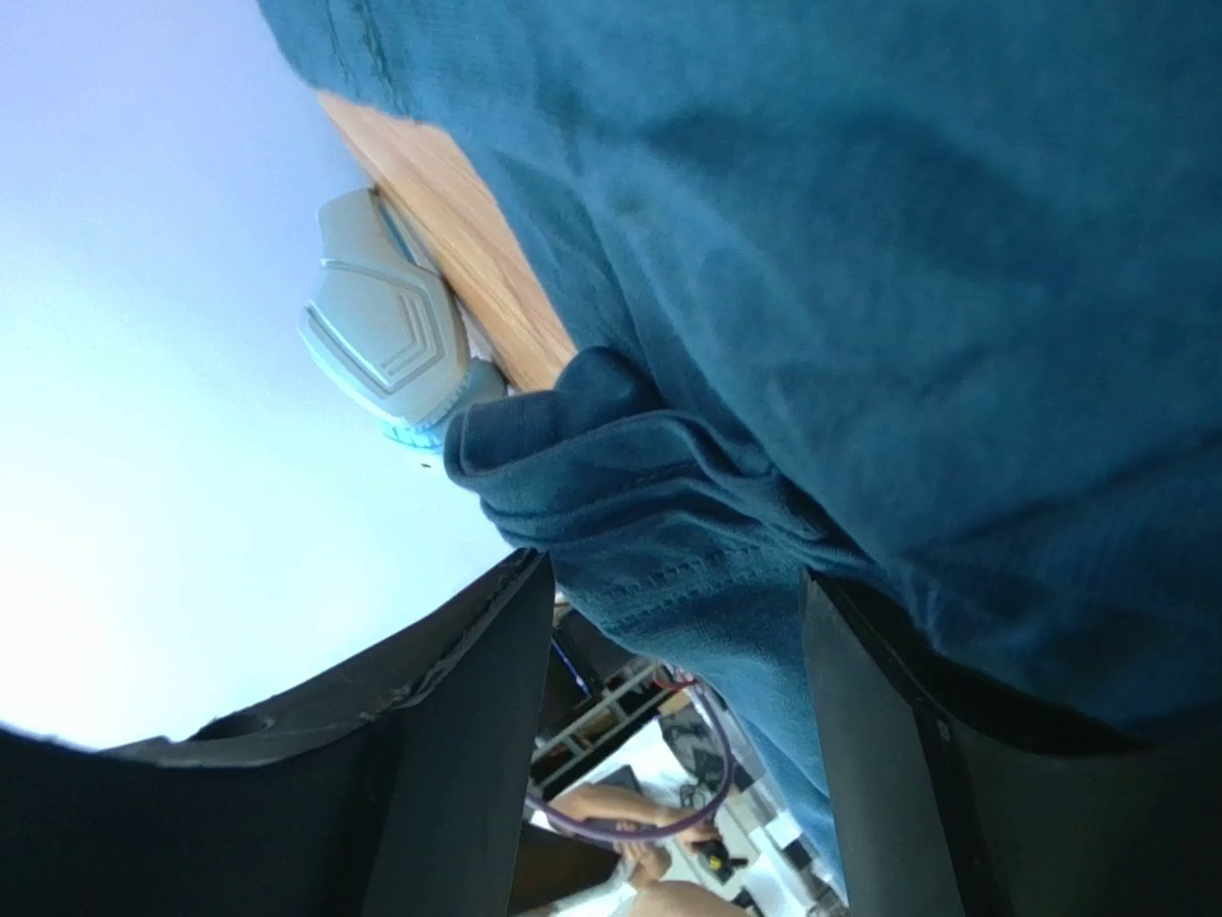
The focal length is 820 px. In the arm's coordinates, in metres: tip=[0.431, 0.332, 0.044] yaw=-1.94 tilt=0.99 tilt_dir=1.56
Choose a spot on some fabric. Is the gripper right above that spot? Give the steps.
Fabric: pixel (979, 329)
Where the gripper would land: (705, 529)
Error right in the picture ≈ 0.016 m
Error up in the picture ≈ 0.072 m
Picture right, in the arm's axes = (cos(yaw), sin(yaw)) = (cos(-1.94), sin(-1.94)) = (-0.361, -0.933)
Picture up, in the arm's axes = (-sin(yaw), cos(yaw)) = (0.933, -0.361)
Move = error right × picture right + error up × picture up = 0.016 × (-0.361, -0.933) + 0.072 × (0.933, -0.361) = (0.061, -0.041) m
Target = tip + move = (0.431, 0.332) + (0.061, -0.041) = (0.492, 0.291) m
Length of the move = √(0.061² + (-0.041)²) = 0.073 m
Lined up (within 0.02 m)? 0.073 ≥ 0.02, so no
